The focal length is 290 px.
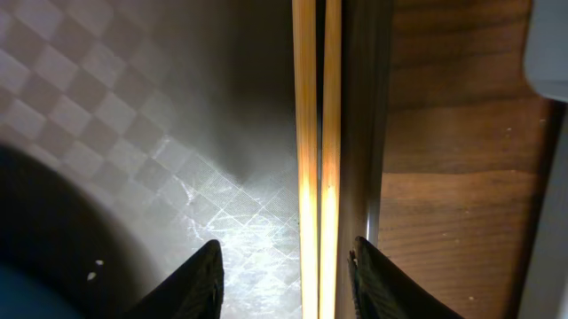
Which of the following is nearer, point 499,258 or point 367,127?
point 367,127

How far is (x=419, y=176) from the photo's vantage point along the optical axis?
12.3 cm

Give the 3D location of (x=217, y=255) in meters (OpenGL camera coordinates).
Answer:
(-0.020, -0.030, -0.088)

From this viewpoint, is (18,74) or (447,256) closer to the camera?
(18,74)

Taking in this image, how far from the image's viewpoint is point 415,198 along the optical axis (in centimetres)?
12.7

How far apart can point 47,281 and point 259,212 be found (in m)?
0.11

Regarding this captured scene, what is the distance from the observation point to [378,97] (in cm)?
11.1

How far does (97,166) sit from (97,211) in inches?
0.84

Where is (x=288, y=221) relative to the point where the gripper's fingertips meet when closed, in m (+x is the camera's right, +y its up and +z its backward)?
(0.003, 0.007, -0.032)

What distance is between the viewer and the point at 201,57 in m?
0.10

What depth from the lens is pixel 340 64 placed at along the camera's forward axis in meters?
0.11

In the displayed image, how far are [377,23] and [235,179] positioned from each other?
0.263 ft

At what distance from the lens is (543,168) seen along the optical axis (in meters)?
0.12

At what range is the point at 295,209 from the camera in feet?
0.41

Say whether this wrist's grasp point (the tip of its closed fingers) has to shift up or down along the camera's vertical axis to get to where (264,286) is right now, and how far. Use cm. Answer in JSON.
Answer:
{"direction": "down", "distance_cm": 2.7}

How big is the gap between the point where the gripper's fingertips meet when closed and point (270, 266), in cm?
4.3

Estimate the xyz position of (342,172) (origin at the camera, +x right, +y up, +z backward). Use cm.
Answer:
(2.6, -0.6, -12.2)

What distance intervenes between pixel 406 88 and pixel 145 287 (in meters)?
0.15

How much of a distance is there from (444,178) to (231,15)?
0.355ft

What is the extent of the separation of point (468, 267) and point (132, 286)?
0.536ft

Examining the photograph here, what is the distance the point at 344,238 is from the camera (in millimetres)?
132

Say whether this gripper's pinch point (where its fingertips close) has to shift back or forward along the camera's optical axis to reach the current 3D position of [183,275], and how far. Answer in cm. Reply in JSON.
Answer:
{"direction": "back", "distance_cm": 2.4}

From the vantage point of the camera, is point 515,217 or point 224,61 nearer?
point 224,61

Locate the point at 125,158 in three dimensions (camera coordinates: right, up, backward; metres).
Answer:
(-0.063, 0.000, -0.116)

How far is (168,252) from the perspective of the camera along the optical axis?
132 millimetres
